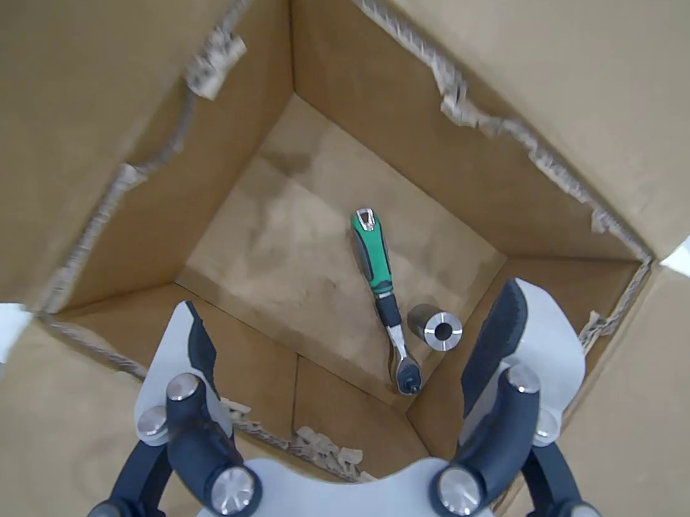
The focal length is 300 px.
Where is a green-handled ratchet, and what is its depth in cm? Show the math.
Location: (370, 244)
Edge pixels: (360, 209), (411, 394)
Size in pixels = √((411 - 360)² + (394 - 209)²) = 192 px
True size ≈ 20.3 cm
Distance = focal length × true size / size in pixels = 300 × 20.3 / 192 = 31.7 cm
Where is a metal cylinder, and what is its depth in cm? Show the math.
Location: (431, 325)
Edge pixels: (408, 314), (460, 340)
Size in pixels = √((460 - 408)² + (340 - 314)²) = 58 px
True size ≈ 5.9 cm
Distance = focal length × true size / size in pixels = 300 × 5.9 / 58 = 30.5 cm
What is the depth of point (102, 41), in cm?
11.8
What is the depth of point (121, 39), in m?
0.122
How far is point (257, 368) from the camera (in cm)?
23.9
